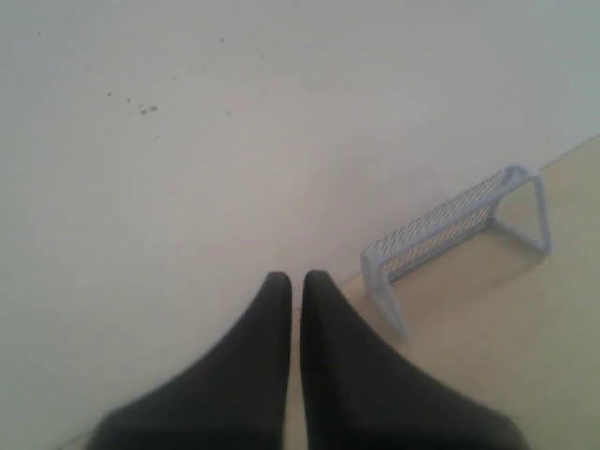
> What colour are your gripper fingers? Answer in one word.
Black
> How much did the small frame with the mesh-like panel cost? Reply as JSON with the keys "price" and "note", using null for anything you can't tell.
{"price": null, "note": "The price can't be told from the photo."}
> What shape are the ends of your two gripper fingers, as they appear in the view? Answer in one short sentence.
They are narrow at the tips and widen towards the bottom of the view.
> Work out how far the goal located at <449, 220> is from the camera's viewpoint. Give it in inches. Answer in JSON.
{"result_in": 18.4}
